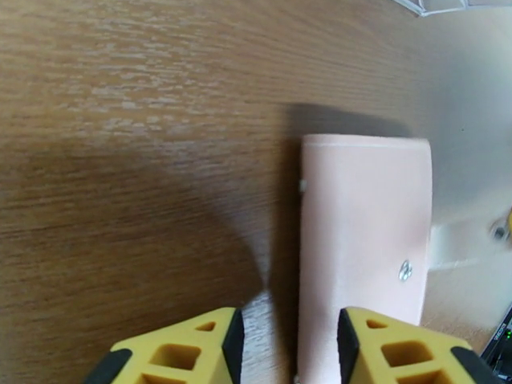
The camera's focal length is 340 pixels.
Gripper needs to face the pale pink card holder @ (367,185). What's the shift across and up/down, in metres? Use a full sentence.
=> The alignment correction needed for the pale pink card holder in the gripper's frame is 0.020 m to the right and 0.026 m up.
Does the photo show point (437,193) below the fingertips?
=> No.
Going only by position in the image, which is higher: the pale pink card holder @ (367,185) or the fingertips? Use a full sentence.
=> In the image, the pale pink card holder @ (367,185) appears higher than the fingertips.
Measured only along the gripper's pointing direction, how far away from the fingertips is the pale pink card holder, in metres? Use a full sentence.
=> The axial distance from the jaws to the pale pink card holder is 0.030 m.
